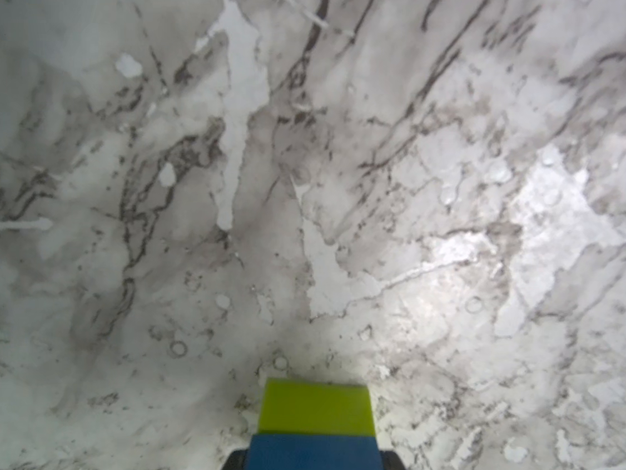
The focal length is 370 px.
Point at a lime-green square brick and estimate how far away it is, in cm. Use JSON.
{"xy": [312, 409], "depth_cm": 9.8}
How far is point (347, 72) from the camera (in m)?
0.080
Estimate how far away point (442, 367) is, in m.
0.108
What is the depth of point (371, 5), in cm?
7.6
